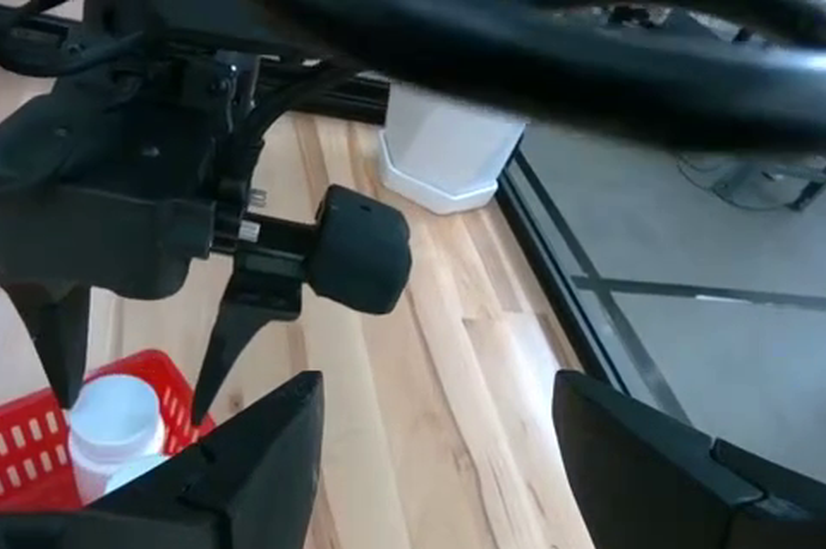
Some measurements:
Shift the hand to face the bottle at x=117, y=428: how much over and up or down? 12.9 centimetres to the left and 7.5 centimetres down.
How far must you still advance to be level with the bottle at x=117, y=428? Approximately 10.6 centimetres.
